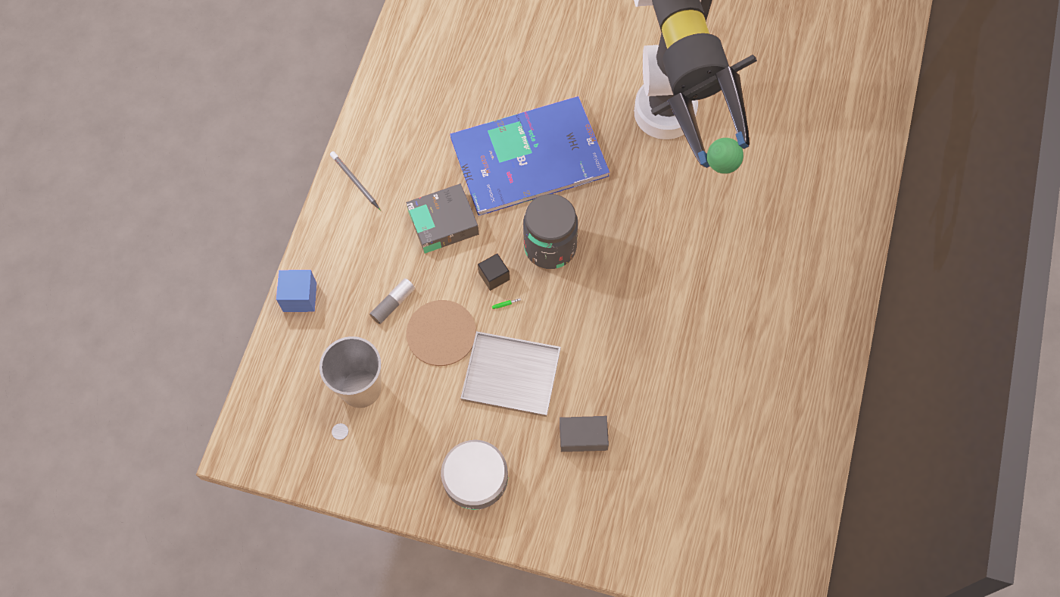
Calculate the distance from the tray near (x=511, y=373) to the point at (x=310, y=233). (in feet) Tell me briefly.
Answer: 1.2 feet or so.
What's the z-distance of the block near (x=584, y=433) from the camera? (in feet) Tell me briefly.
Answer: Looks like 4.9 feet.
distance camera the tray near (x=511, y=373)
(in feet) Tell me briefly.
Answer: Estimated at 5.1 feet.
Estimate depth: the ball near (x=724, y=155). (in feet) Tell me briefly.
Answer: Looks like 4.1 feet.
Depth to the point at (x=532, y=232), please. (in feet) Answer in a sentence.
Answer: The depth is 5.0 feet.
depth from camera for the coaster near (x=441, y=332)
(in feet) Answer in a sentence.
Answer: Its depth is about 5.2 feet.
Find the distance between the point at (x=522, y=390) and the camera. (in feet) Answer in a sentence.
Answer: I'd estimate 5.1 feet.
What's the 3D distance the point at (x=640, y=389) to the ball near (x=724, y=155)? (in feet) Tell me briefly.
Answer: approx 1.4 feet
